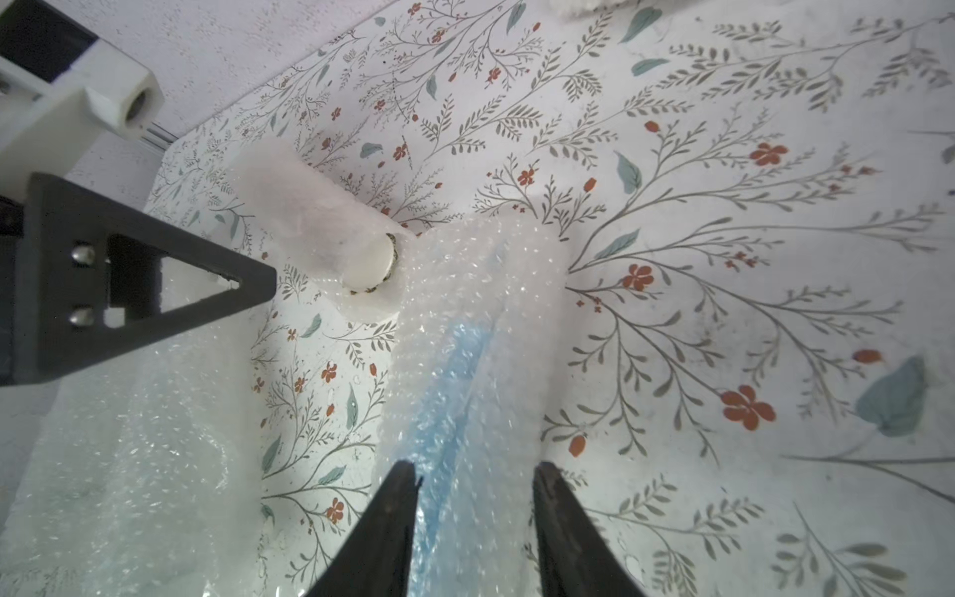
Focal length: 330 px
What's the sideways correction so the jaws line up with the bubble wrap at (485, 270)? [inches]
right by 0.2 inches

what's the forward distance to the bubble wrap at (485, 270) from the fingertips along the gripper's pointing direction
[inches]
about 4.2 inches

What's the vertical misalignment between the gripper heading and the bubble wrap at (485, 270), seen in the wrist cam? [inches]
up by 0.6 inches

